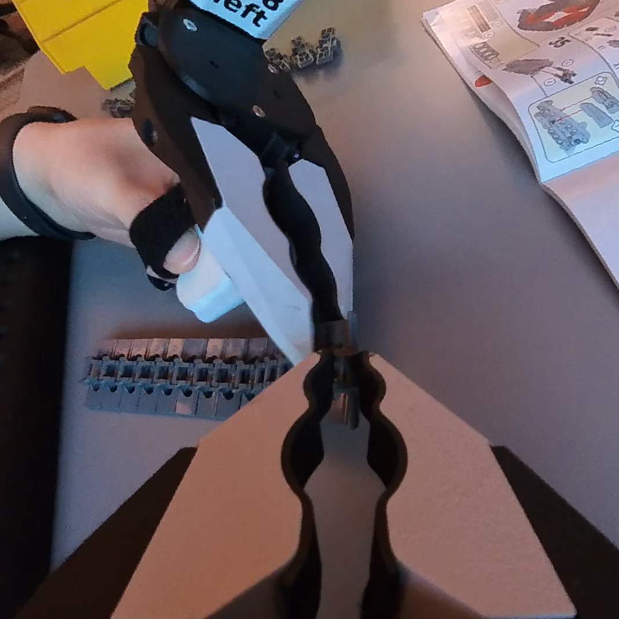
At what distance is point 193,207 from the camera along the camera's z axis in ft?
0.586

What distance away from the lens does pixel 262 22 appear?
0.766ft

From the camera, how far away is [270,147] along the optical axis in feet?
0.725

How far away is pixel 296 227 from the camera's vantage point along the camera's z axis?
207 mm

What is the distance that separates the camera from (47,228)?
0.291 m

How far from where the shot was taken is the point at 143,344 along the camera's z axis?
9.99 inches

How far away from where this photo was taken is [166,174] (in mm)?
234

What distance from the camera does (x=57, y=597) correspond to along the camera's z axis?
6.4 cm

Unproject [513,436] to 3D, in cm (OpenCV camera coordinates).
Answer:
(7.7, 4.8, 16.2)

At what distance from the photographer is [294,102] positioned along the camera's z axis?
9.28 inches
